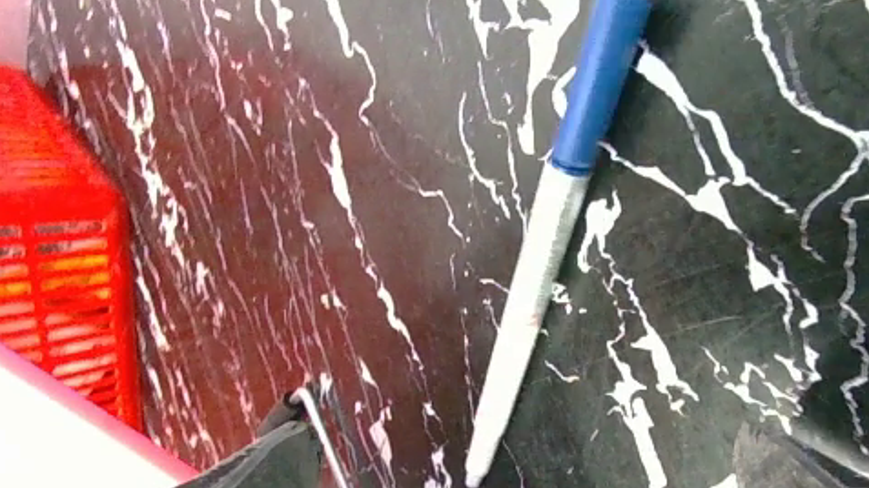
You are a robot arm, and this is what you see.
By how much should the gripper move forward to bring its tips level with the marker at 622,10? No need to be exact. Say it as you would aloud.
=> seventy-four millimetres
How should I move, left or right, to get my gripper in line with the marker at 622,10?
=> right
